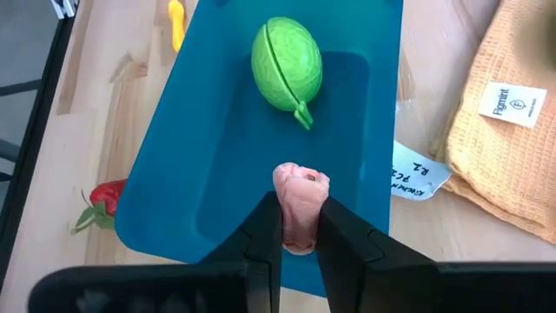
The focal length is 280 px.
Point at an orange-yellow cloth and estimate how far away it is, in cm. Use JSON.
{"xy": [499, 153], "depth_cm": 17.2}
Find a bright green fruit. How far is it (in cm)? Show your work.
Location: (287, 62)
Edges: (277, 107), (296, 22)
Apparent span = √((296 − 277)² + (107 − 22)²) = 87 px
Physical span ≈ 5.7 cm
Distance from the camera = focal length × physical span / apparent span = 280 × 5.7 / 87 = 18.3 cm
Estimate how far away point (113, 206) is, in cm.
18.3
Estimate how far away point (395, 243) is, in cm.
6.7
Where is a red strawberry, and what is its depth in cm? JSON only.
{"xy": [97, 216], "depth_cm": 18.6}
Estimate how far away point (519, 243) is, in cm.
15.9
